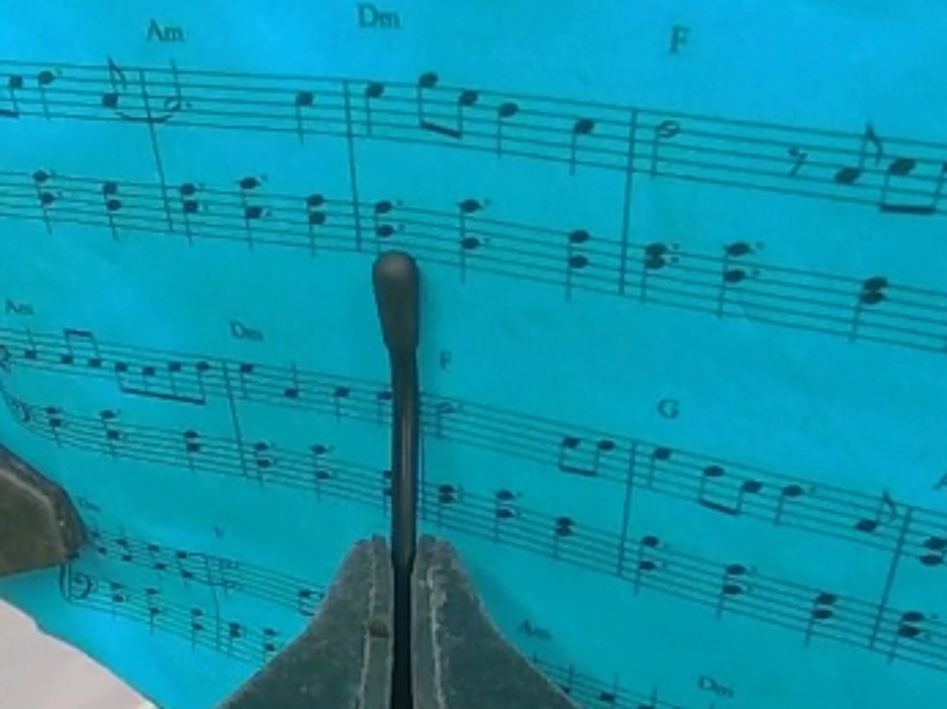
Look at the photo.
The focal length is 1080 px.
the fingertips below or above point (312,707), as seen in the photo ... above
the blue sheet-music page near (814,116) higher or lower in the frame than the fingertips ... higher
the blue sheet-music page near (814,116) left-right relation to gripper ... right
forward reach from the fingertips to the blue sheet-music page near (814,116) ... 0.010 m
